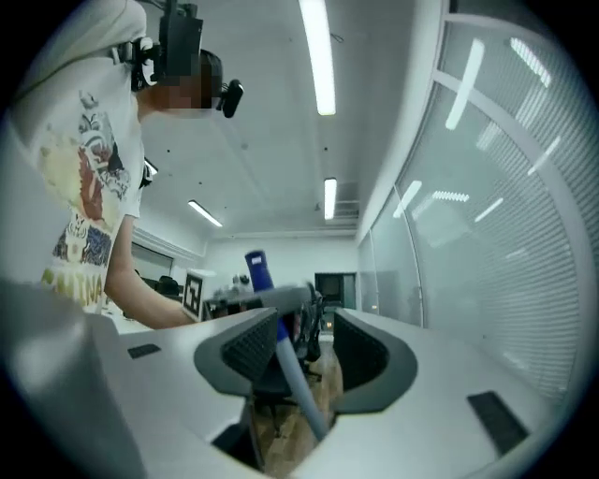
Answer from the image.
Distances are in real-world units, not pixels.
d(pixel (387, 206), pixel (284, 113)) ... 2.23 meters
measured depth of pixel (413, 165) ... 1.19 meters
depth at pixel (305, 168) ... 2.88 meters
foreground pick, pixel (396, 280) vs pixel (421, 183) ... pixel (421, 183)
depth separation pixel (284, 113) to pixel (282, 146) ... 0.55 meters
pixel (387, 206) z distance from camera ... 1.97 meters
